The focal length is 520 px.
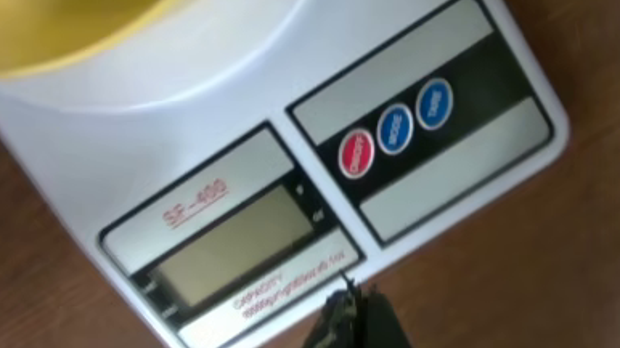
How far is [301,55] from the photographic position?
6.13 inches

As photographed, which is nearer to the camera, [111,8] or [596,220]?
[111,8]

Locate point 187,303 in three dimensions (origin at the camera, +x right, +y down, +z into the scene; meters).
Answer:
(-0.040, 0.042, 0.181)

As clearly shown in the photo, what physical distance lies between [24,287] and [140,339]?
1.82 inches

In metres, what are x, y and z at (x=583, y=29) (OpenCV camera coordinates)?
(0.093, -0.049, 0.165)

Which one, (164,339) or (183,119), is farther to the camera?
(164,339)

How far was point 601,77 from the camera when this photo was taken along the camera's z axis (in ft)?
0.549

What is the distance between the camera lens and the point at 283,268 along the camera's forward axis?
0.576ft

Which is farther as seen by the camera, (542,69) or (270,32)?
(542,69)

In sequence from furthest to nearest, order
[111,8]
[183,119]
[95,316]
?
1. [95,316]
2. [183,119]
3. [111,8]

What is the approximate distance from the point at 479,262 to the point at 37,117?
0.153 metres

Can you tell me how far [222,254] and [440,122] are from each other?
0.082 m

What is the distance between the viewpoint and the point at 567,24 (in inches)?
6.52

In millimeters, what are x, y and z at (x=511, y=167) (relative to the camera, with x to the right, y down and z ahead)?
(65, -2, 162)

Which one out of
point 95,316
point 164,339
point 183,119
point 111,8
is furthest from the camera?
point 95,316

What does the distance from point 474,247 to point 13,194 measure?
0.547 feet

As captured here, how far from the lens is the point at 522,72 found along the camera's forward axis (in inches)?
6.03

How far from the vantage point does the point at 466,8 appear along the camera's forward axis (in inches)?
5.86

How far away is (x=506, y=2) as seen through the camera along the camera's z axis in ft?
0.547

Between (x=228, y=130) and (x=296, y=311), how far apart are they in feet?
0.214

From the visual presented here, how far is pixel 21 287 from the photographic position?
0.679ft

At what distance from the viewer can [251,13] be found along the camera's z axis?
0.473ft

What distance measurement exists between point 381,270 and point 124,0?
0.394 ft
